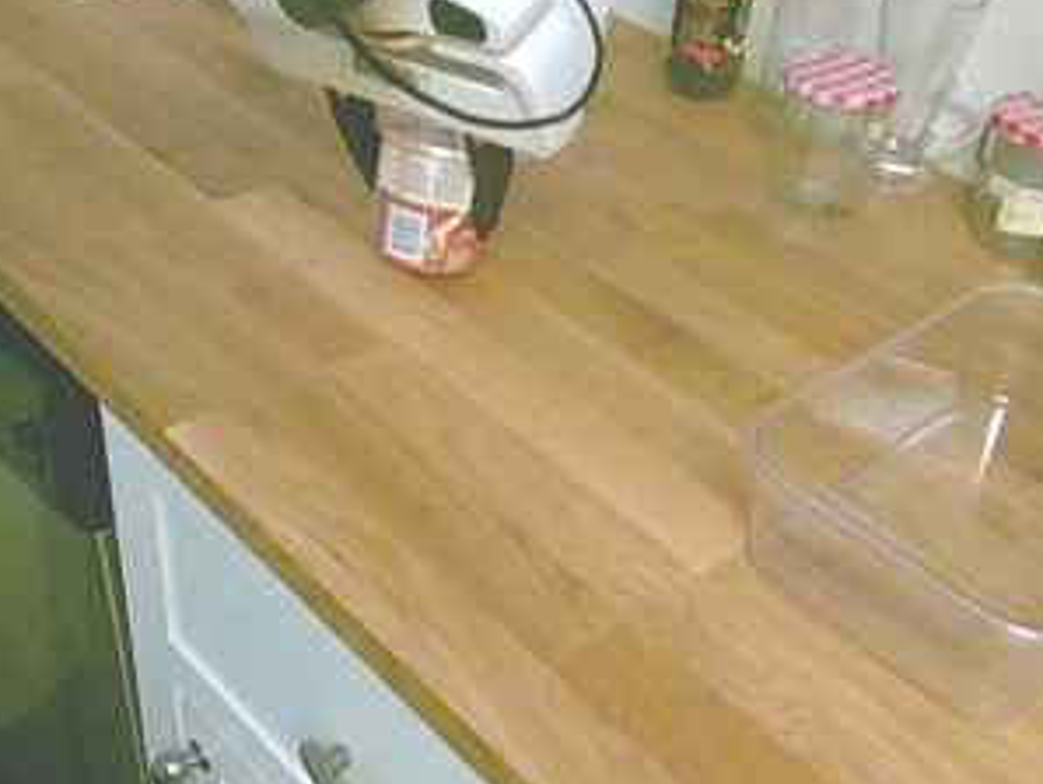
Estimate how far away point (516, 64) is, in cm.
68.7
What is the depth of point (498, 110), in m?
0.73
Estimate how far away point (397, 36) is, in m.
0.71
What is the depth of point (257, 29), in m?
0.78
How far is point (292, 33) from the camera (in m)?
0.77
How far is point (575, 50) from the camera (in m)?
0.72
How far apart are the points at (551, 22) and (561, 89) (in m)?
0.03
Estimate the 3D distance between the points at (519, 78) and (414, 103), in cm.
9.0
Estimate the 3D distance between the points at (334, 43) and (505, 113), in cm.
10.9
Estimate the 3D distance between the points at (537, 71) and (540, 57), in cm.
0.8
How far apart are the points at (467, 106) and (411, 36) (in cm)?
4.9
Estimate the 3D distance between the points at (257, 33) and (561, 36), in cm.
19.2
